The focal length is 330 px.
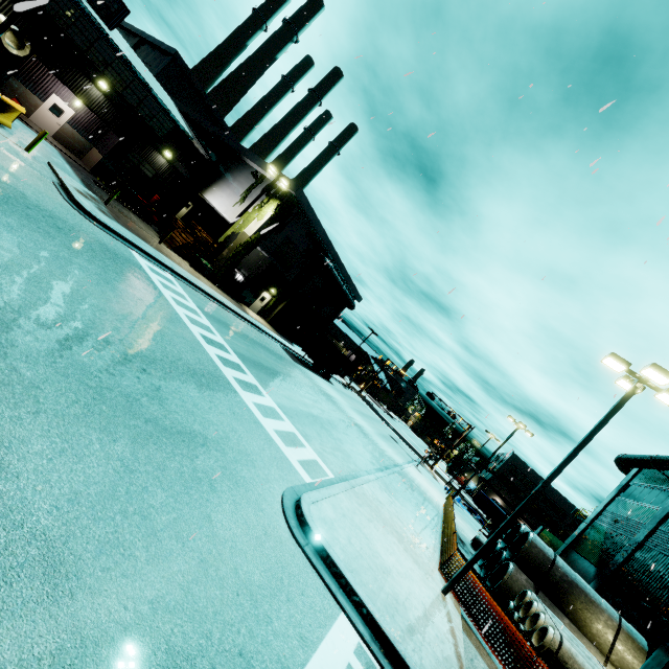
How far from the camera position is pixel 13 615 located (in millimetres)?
2955

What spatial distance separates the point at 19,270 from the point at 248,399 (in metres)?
7.33

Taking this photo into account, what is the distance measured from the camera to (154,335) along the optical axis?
34.1 ft

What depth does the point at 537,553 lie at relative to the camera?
1641 cm

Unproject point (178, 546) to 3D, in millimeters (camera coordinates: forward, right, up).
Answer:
(4871, -2276, -3082)

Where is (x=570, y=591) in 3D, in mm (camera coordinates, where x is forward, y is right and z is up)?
(15578, 10978, -11951)

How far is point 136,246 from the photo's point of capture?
1738 centimetres

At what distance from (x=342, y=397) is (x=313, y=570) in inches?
1205

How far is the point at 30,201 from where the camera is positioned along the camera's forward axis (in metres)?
11.4

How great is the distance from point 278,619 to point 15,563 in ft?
12.2

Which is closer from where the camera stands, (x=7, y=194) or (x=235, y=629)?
(x=235, y=629)

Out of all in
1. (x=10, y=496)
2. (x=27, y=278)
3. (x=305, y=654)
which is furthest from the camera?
(x=27, y=278)

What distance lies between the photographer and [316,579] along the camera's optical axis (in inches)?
268

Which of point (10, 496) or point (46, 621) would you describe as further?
point (10, 496)

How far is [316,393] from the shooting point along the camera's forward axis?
2567 cm

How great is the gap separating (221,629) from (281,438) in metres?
7.50

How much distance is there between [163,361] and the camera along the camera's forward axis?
31.0 feet

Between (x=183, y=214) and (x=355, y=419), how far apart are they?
29.5 meters

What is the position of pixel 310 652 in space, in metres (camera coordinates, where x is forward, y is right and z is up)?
(5.19, -0.37, -4.94)

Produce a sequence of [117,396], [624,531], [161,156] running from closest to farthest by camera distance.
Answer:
[117,396] → [624,531] → [161,156]

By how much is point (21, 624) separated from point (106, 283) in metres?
9.92

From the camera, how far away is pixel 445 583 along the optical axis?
1210 cm

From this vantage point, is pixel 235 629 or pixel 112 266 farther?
pixel 112 266
